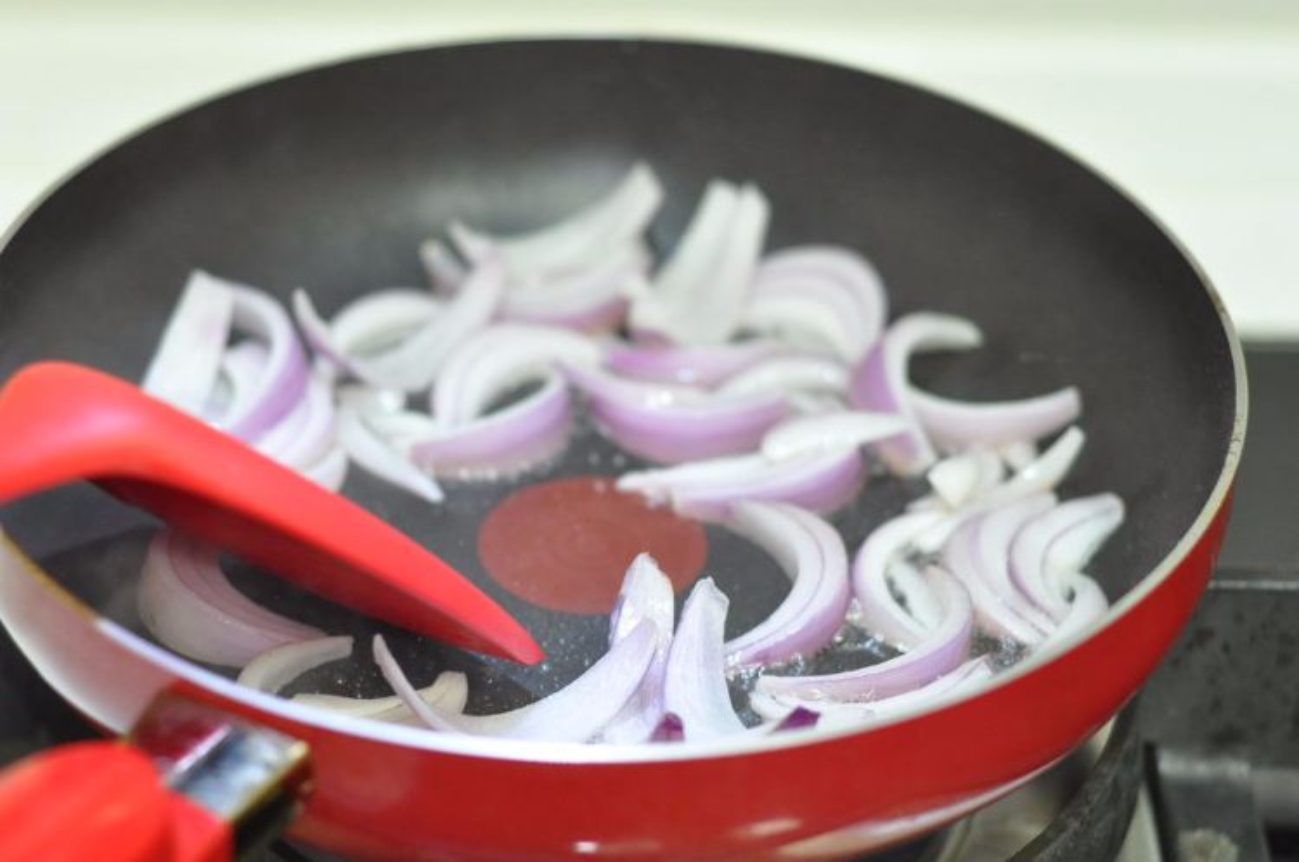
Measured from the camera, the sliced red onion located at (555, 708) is 0.475 m away.
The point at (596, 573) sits 0.538 m from the camera.
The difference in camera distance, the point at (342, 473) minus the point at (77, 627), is 0.154 m.
